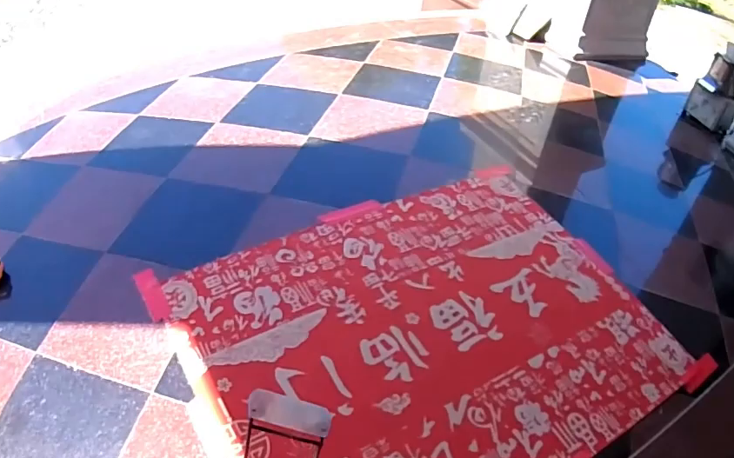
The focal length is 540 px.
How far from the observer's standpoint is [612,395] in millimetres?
1011

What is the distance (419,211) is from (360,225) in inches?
6.93

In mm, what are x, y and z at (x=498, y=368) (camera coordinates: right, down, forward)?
(265, 277, 1034)

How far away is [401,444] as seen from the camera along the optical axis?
0.886 meters

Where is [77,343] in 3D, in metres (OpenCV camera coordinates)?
(-0.606, 0.208, 0.984)

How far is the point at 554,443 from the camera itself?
35.81 inches

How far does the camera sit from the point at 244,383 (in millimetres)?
951

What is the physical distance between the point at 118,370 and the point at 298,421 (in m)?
0.734

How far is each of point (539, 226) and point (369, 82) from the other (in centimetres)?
94.6

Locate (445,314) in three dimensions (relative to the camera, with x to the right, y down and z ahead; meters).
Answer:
(0.167, 0.182, 1.127)

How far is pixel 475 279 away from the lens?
1233 mm

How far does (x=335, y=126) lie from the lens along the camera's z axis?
5.596 ft

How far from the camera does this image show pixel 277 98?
1.855m

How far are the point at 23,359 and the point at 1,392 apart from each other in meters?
0.086

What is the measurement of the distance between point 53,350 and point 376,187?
0.910 m

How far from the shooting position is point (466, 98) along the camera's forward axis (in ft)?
6.593

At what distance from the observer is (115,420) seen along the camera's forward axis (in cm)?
86.4
